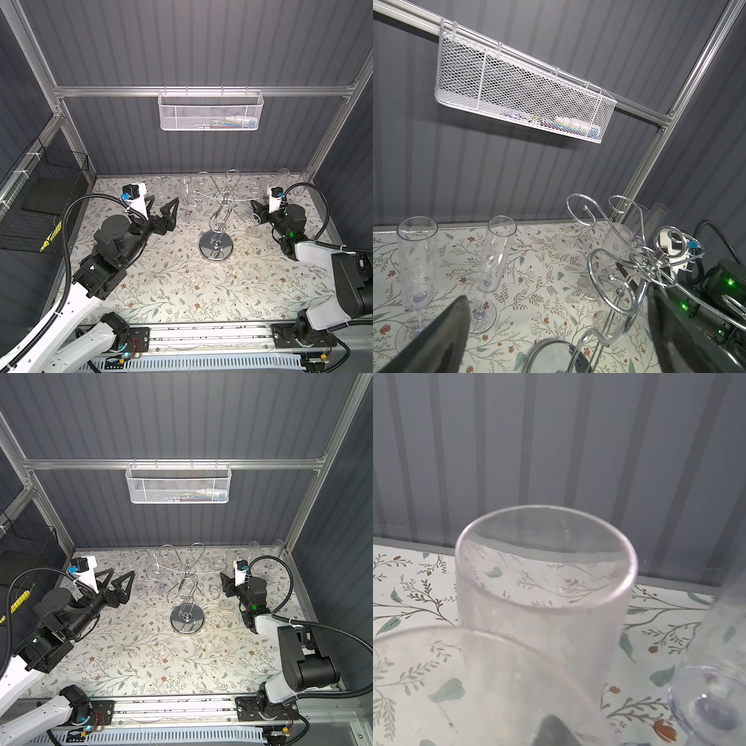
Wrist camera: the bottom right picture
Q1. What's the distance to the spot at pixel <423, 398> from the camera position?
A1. 364 mm

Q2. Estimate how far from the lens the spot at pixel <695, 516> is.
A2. 437 mm

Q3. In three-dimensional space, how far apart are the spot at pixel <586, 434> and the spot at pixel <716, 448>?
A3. 122 mm

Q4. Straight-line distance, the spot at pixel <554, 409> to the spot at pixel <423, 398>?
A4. 156 mm

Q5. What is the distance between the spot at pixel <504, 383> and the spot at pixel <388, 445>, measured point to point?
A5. 177 mm

